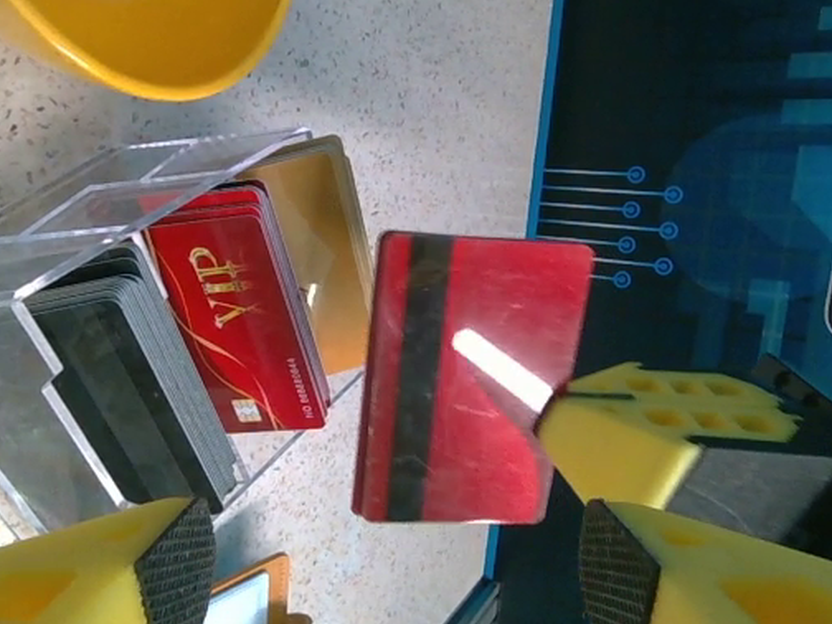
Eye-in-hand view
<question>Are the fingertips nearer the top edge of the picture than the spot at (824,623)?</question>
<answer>Yes</answer>
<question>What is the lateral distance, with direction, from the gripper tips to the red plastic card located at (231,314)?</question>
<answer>Left: 4.9 centimetres</answer>
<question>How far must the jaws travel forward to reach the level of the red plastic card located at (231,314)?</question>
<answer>9.8 centimetres</answer>
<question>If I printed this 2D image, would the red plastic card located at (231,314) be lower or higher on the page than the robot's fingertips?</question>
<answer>Higher</answer>
